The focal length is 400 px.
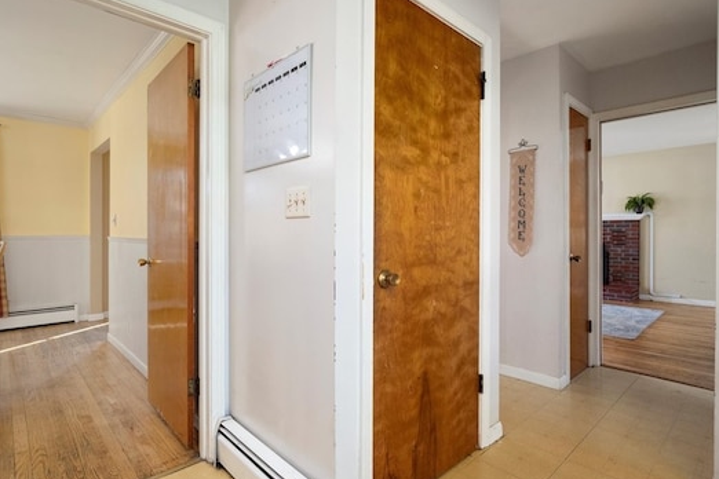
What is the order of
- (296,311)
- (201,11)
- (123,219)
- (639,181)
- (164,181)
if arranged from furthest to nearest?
(639,181)
(123,219)
(164,181)
(201,11)
(296,311)

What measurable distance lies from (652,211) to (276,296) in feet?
22.7

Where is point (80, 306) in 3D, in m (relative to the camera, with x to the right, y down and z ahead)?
(-3.25, 0.78, 4.64)

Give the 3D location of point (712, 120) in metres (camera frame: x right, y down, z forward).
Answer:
(4.14, -1.39, 4.59)

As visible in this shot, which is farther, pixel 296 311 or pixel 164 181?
pixel 164 181

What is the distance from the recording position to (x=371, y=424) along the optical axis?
1.41 metres

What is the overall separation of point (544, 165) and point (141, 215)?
2940 millimetres

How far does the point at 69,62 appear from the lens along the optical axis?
3018mm

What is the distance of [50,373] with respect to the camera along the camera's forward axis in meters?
2.96

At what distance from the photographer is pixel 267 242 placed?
1592mm

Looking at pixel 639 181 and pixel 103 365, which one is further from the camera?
pixel 639 181

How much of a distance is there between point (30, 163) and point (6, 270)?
1191mm

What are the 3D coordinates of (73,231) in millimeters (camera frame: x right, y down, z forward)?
(-3336, -87, 4656)

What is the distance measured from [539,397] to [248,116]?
2.42 metres

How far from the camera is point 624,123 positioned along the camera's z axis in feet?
15.6

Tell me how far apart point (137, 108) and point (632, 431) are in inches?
156

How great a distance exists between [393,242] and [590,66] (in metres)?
2.66

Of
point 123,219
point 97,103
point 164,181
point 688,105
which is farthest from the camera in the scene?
point 97,103

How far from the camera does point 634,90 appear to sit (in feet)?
9.74

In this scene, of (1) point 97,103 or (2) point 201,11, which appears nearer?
(2) point 201,11

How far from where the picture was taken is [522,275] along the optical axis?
2876 mm

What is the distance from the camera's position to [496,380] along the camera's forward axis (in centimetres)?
204

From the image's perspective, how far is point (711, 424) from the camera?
2.18m
